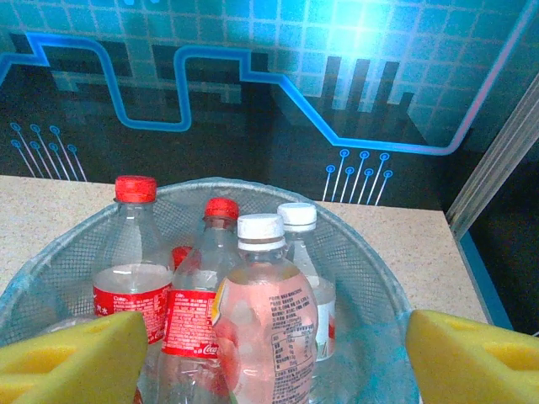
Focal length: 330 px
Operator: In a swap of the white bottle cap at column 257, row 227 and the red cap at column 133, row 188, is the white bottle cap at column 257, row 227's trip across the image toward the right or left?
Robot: left
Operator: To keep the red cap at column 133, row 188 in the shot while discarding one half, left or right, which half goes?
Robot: right
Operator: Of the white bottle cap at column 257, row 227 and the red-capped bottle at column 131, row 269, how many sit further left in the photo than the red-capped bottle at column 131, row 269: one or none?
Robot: none
